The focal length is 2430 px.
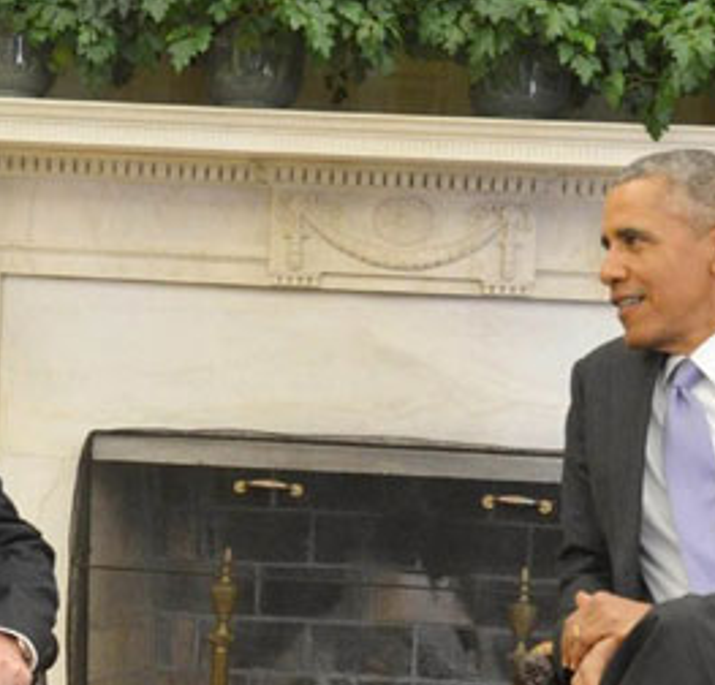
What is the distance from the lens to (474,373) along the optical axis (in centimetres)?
531

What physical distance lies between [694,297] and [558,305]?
6.03 ft

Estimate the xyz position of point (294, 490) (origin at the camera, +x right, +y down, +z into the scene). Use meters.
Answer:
(-0.13, 0.32, 5.23)

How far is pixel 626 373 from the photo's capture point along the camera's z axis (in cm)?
350

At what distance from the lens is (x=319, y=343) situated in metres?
5.32

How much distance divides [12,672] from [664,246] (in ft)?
3.57

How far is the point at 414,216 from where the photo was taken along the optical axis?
526 cm

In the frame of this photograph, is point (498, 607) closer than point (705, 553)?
No

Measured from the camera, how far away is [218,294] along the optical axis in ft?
17.5

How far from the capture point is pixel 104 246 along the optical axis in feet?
17.5

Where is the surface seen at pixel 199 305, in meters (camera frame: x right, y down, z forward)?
(-0.35, -0.08, 5.35)

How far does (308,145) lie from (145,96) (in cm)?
53

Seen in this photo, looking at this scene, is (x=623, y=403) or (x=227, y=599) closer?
(x=623, y=403)

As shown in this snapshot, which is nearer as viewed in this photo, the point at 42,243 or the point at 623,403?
the point at 623,403

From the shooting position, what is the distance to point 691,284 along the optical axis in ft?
11.3

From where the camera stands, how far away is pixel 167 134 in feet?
16.7

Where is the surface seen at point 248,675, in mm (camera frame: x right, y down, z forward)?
(-236, 723, 5271)

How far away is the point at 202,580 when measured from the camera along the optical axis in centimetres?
527

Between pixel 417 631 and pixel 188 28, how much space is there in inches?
54.5

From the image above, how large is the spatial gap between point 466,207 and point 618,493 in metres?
1.88

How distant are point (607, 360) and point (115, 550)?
2066 millimetres
